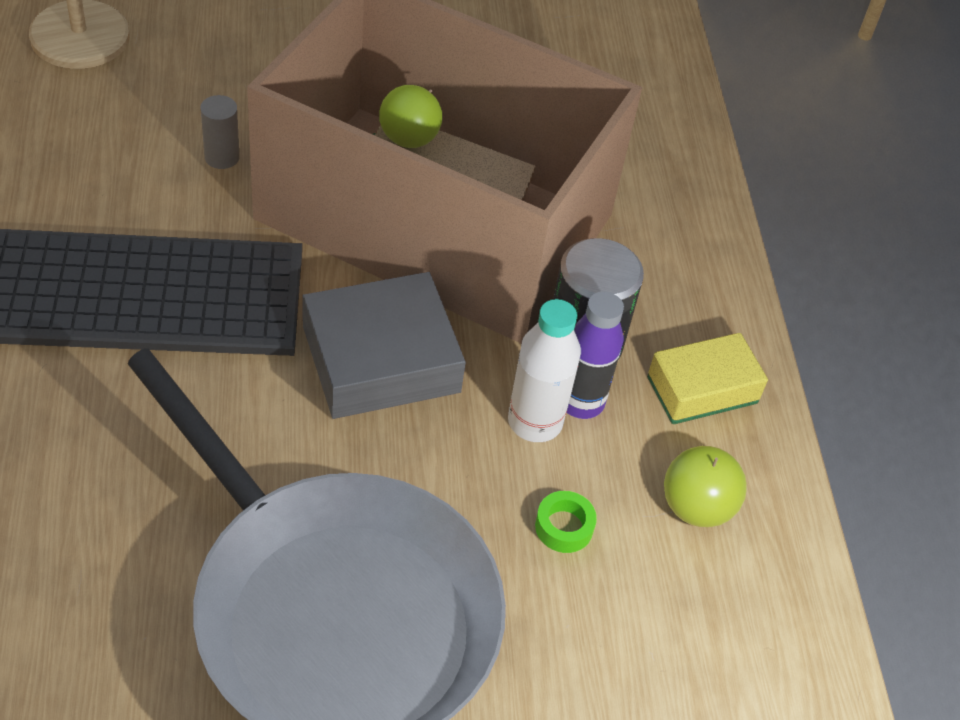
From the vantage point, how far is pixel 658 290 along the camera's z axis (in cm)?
137.8

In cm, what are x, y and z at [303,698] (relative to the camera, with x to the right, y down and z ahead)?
(-13.5, 25.9, 107.9)

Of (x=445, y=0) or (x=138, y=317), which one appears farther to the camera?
(x=445, y=0)

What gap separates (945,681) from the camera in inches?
78.04

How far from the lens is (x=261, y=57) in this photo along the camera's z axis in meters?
1.532

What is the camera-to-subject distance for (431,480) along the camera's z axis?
121.7 cm

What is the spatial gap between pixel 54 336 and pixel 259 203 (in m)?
0.236

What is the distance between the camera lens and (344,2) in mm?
1343

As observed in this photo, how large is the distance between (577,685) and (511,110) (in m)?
0.577

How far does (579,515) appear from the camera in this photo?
120.3 cm

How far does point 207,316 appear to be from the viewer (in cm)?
128.3

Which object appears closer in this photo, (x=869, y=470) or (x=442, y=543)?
(x=442, y=543)

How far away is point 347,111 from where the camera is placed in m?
1.465

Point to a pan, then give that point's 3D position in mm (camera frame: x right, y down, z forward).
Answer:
[338, 591], at (-114, 187, 1138)

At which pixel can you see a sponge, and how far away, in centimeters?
[706, 378], 126.7 centimeters

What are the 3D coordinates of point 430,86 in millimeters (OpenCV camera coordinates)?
(-50, -276, 1420)

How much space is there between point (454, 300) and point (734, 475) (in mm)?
317

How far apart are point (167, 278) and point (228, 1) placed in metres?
0.428

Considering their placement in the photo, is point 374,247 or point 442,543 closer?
point 442,543
